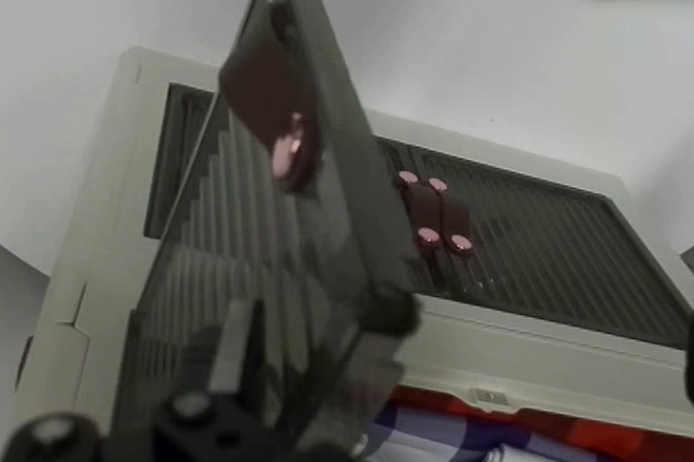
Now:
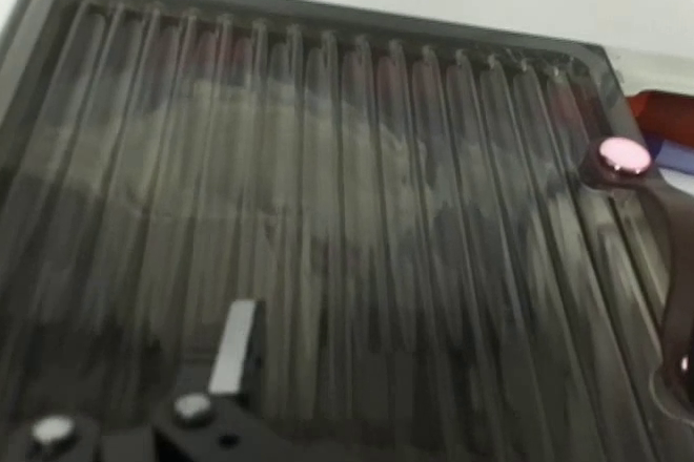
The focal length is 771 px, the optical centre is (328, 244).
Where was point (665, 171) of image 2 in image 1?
[533, 455]
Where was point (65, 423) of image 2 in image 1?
on the gripper
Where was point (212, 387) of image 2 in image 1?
on the gripper
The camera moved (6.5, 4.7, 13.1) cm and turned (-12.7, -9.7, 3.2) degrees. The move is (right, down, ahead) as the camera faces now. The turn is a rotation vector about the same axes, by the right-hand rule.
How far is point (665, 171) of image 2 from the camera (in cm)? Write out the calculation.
In image 1: (533, 455)
Lens distortion: small
With the camera's turn undone = (533, 455) rotated by (12.7, 9.7, -3.2) degrees = (679, 271)
Parallax in y = 271 - 171 = 100 px
Pixels from centre = 271 - 244 = 27 px
Depth = (focal length * move down - pixels from centre * move ahead) / parallax = (771 * 4.7 - 27 * 13.1) / 100 = (3623.7 - 353.7) / 100 = 3270 / 100 = 32.7 cm
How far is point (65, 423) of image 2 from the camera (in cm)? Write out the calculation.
In image 1: it moves with the camera, so can't triangulate
Estimated depth: about 10.7 cm
